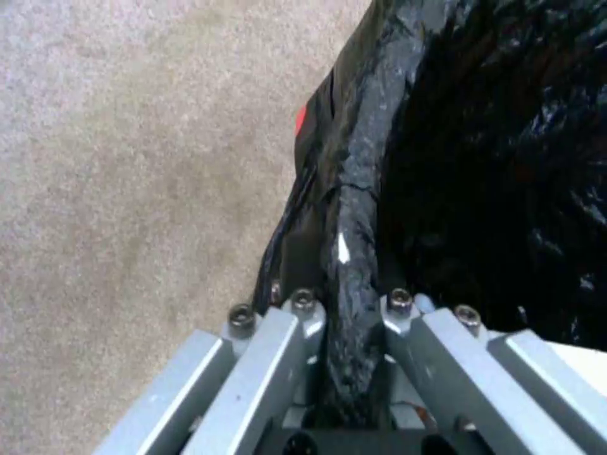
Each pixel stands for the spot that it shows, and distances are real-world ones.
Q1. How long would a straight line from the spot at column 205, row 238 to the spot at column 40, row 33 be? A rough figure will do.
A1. 24cm.

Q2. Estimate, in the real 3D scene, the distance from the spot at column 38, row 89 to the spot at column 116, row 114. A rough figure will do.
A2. 7cm.

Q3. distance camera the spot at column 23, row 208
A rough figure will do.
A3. 28cm.

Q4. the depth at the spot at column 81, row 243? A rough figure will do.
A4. 29cm.

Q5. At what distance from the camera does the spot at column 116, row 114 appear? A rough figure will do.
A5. 32cm.

